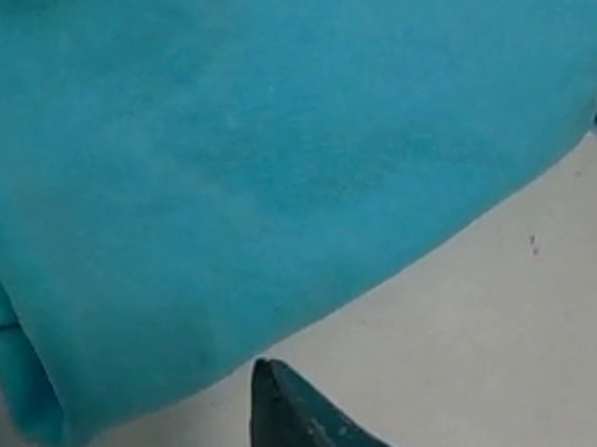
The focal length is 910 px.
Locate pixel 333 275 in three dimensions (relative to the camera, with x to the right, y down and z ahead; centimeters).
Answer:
(0.7, 1.1, 20.2)

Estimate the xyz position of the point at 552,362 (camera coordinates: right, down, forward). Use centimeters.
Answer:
(6.8, 3.9, 26.2)

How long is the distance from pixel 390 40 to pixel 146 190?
0.07 metres

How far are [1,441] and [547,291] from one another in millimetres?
161

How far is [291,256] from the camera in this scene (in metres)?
0.20

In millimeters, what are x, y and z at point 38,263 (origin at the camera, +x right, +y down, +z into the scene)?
(-47, 7, 160)

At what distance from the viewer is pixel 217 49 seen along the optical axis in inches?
7.56

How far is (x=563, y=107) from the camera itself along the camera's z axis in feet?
0.82

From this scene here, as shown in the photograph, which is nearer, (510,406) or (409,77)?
(409,77)

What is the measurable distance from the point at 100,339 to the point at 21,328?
0.01 meters

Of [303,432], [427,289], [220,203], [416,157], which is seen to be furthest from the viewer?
[427,289]

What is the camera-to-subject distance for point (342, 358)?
221 mm

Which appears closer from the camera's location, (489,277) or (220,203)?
(220,203)

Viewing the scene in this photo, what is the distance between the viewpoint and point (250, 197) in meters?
0.19

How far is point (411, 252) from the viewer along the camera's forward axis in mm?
219

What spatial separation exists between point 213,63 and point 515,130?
0.281 feet

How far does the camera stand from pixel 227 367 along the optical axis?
0.18 meters

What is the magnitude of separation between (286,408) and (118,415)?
0.199 ft

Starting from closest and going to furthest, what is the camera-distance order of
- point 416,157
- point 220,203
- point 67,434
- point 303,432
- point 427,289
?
point 303,432
point 67,434
point 220,203
point 416,157
point 427,289

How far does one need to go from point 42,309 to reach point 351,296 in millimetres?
78

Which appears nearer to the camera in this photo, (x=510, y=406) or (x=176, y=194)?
(x=176, y=194)

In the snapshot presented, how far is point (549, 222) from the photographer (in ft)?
0.89

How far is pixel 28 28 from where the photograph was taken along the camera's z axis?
16.8 cm
